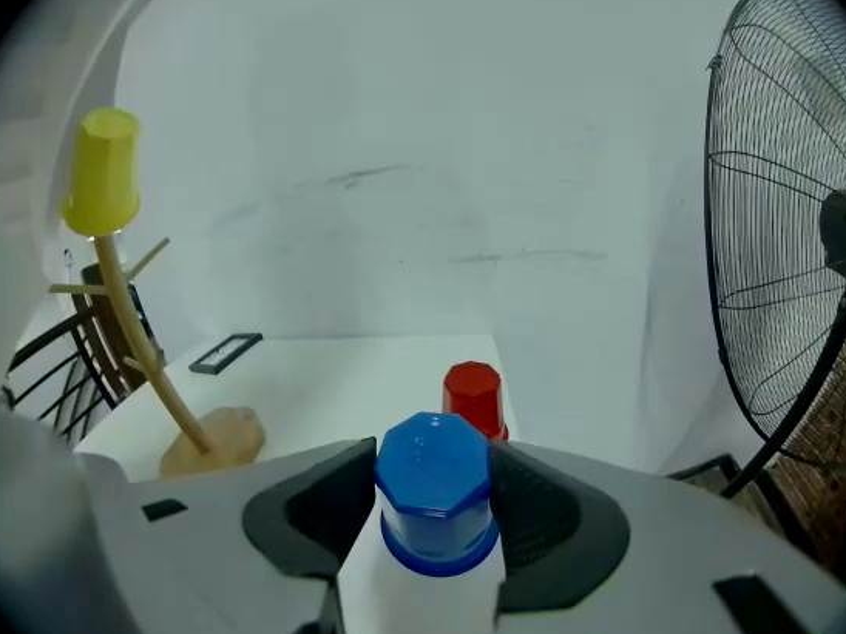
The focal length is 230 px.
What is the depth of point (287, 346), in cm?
45.0
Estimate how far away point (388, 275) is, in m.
0.393
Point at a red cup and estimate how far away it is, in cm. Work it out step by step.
Position in the image: (473, 397)
Opposite edges: (443, 401), (502, 401)
Span in pixels = 502 - 443 = 59 px
Actual span: about 4.9 cm
Depth = focal length * actual span / span in pixels = 230 * 4.9 / 59 = 19.1 cm
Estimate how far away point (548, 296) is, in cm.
37.7
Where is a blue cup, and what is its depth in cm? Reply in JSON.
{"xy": [436, 492], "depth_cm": 7.3}
